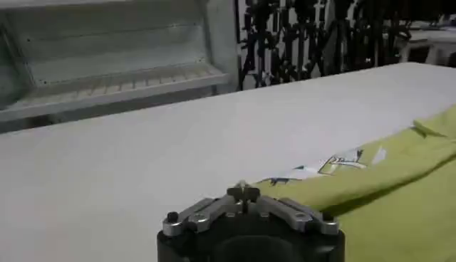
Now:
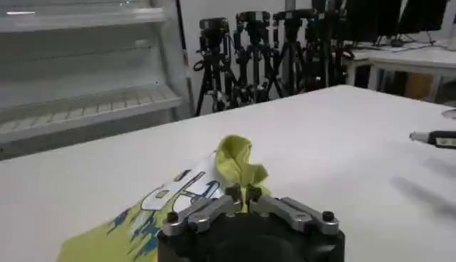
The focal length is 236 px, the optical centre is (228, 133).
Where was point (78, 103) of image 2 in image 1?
[127, 77]
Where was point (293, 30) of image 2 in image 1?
[343, 8]
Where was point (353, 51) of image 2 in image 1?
[410, 31]
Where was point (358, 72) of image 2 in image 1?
[411, 55]
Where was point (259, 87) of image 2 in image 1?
[303, 67]
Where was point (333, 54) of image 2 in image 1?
[385, 35]
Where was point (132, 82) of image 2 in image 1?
[176, 59]
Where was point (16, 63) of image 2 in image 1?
[74, 37]
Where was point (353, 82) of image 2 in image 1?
hidden
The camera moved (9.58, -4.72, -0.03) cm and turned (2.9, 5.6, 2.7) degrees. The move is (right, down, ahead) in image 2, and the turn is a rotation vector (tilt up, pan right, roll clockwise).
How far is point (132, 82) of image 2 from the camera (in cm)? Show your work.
In image 1: (176, 59)
Lens distortion: small
With the camera's turn undone = (176, 59) rotated by (-2.9, -5.6, -2.7) degrees = (149, 73)
Disparity in x = 149 - 132 = 17 px
Pixels from centre = 149 - 228 = -79 px
Depth = (focal length * move right - pixels from centre * move ahead) / disparity = (236 * 9.58 - (-79) * (-0.03)) / 17 = (2260.88 - 2.37) / 17 = 2258.51 / 17 = 132.9 cm
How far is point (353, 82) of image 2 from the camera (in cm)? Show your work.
In image 1: hidden, so can't triangulate
Depth by eye: about 160.0 cm
